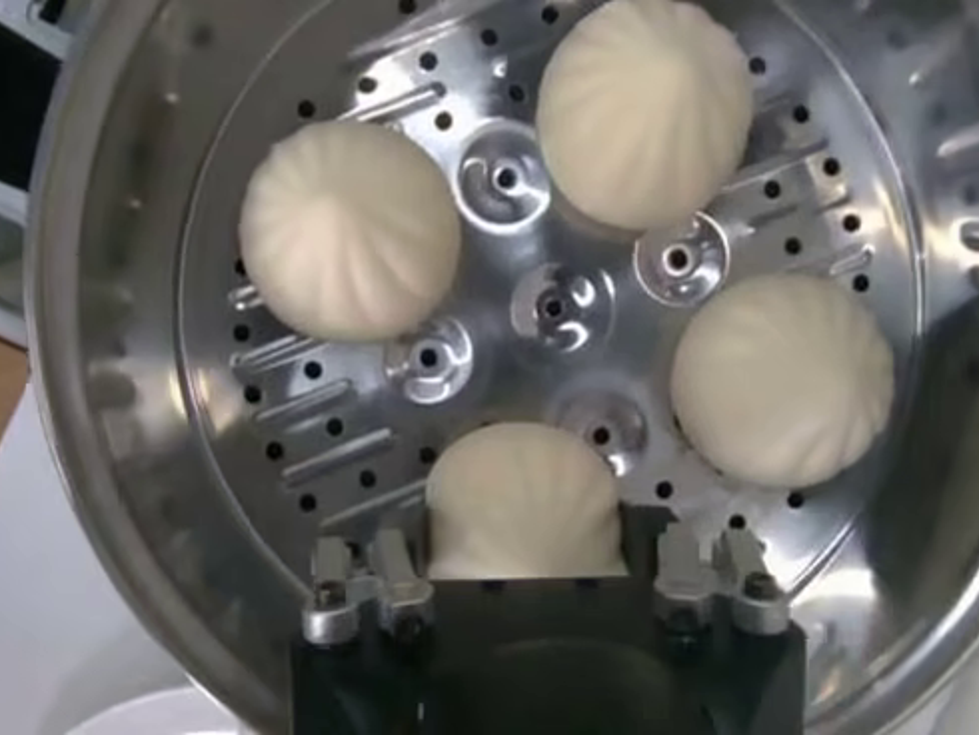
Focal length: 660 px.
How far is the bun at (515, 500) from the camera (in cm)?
23.0
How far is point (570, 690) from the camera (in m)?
0.127
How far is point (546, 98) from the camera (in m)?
0.228
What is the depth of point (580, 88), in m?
0.215
